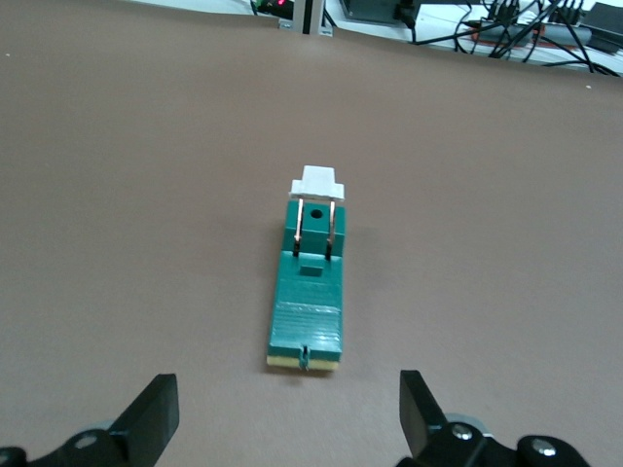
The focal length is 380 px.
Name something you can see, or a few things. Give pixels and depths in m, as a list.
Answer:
- load switch (309, 286): 0.238 m

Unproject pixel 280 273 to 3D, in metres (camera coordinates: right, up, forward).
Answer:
(-0.022, -0.023, 0.242)

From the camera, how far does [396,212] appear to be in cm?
33.5

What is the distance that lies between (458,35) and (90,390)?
0.681 m

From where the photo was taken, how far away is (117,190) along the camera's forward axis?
1.020ft

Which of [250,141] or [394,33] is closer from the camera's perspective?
[250,141]

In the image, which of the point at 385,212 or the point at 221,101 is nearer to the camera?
the point at 385,212

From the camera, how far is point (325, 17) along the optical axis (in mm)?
586

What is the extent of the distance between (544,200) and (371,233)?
0.192 m

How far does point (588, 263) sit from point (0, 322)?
44.2cm

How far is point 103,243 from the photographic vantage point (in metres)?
0.276

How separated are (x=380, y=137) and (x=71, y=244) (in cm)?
30.2

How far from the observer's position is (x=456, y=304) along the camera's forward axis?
280 millimetres

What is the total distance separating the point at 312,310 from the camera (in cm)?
22.8

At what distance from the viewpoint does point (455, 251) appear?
31.3 centimetres

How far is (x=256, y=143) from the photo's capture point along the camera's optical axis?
1.220ft

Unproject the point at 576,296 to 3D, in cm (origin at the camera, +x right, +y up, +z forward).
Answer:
(21.0, -4.7, 29.9)

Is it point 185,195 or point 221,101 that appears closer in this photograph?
point 185,195
